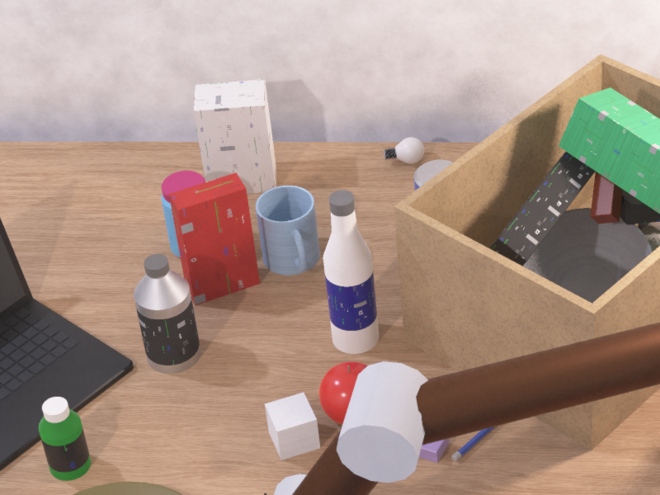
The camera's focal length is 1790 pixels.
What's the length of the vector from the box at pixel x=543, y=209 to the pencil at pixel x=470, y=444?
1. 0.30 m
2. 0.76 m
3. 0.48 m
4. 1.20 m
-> 1.
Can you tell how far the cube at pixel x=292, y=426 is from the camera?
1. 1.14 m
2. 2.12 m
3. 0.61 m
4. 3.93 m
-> 2.
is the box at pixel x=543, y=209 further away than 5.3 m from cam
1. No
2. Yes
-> 1.
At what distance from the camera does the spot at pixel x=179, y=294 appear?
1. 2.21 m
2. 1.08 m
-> 1.
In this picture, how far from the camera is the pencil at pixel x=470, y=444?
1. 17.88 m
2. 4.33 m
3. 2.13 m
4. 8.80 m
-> 3.
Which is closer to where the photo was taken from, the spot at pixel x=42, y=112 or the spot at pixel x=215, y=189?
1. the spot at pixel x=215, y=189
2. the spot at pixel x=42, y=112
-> 1.
